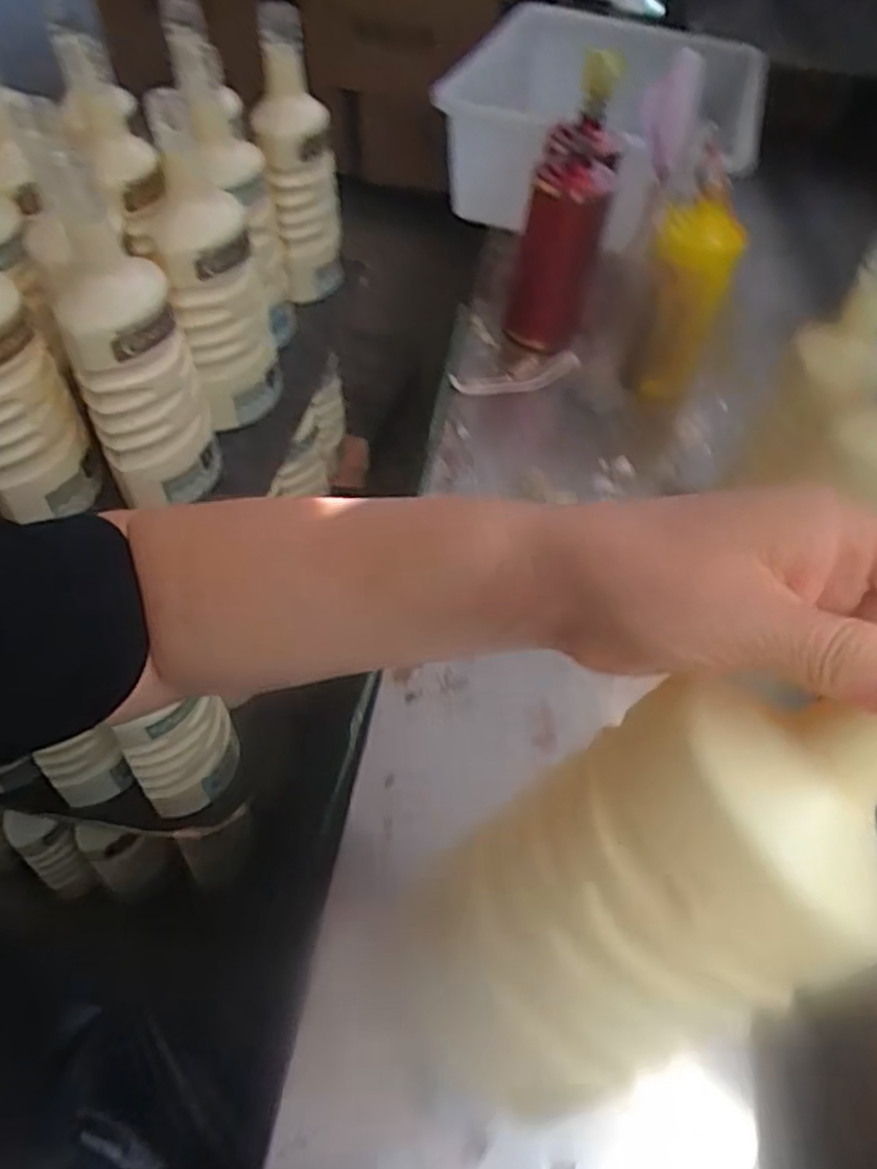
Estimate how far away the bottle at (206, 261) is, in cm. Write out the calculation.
Edges: (161, 88), (251, 424)
Actual size ~ 27.5 cm
Apparent size = sqrt((251 - 161)**2 + (424 - 88)**2) = 348 px
Focal length ~ 740 px
Depth = focal length * actual size / apparent size = 740 * 27.5 / 348 = 58.5 cm
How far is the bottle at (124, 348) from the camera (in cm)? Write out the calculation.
Edges: (60, 148), (180, 503)
Actual size ~ 26.1 cm
Apparent size = sqrt((180 - 60)**2 + (503 - 148)**2) = 375 px
Depth = focal length * actual size / apparent size = 740 * 26.1 / 375 = 51.5 cm
